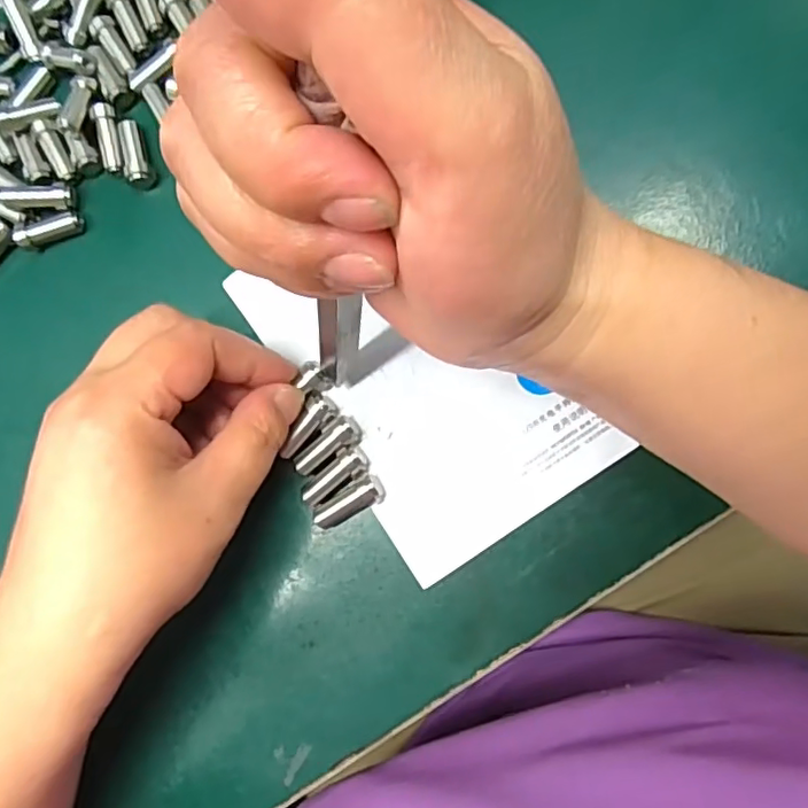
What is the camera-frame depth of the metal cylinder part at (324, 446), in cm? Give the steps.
Edge pixels: (297, 472), (356, 423)
Physical span across the line of sight ≈ 2.8 cm
Span in pixels = √((356 - 297)² + (472 - 423)²) = 77 px
Focal length ≈ 660 px
Depth = focal length × physical span / span in pixels = 660 × 2.8 / 77 = 24.0 cm
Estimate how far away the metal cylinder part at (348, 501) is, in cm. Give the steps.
Edge pixels: (313, 521), (381, 483)
Physical span across the line of sight ≈ 2.8 cm
Span in pixels = √((381 - 313)² + (521 - 483)²) = 78 px
Depth = focal length × physical span / span in pixels = 660 × 2.8 / 78 = 23.7 cm
